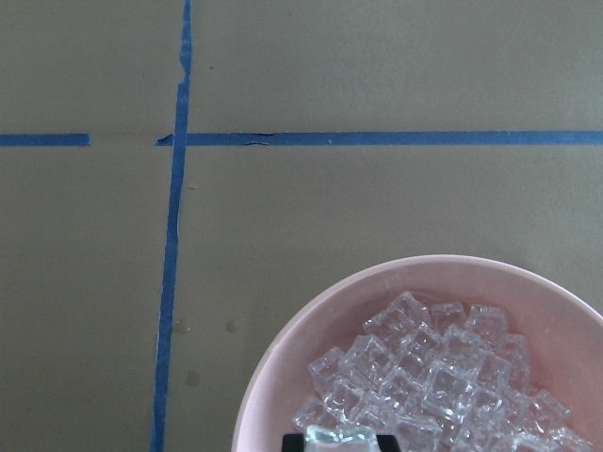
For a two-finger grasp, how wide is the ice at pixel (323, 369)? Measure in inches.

0.6 inches.

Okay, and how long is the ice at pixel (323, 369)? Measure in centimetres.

2.7 centimetres.

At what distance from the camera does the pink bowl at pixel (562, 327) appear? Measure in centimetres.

22.3 centimetres.

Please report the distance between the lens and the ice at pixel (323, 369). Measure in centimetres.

26.8 centimetres.

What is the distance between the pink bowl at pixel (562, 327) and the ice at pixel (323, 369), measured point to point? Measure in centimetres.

13.3 centimetres.

